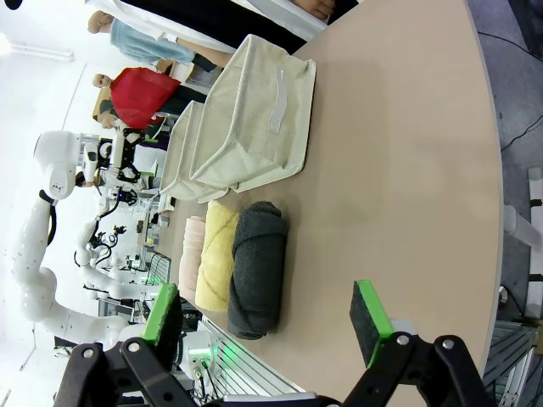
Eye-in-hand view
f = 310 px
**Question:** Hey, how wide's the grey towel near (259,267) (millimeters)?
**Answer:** 77

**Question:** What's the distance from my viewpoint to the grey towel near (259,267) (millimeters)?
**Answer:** 448

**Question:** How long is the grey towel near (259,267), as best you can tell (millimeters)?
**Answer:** 217

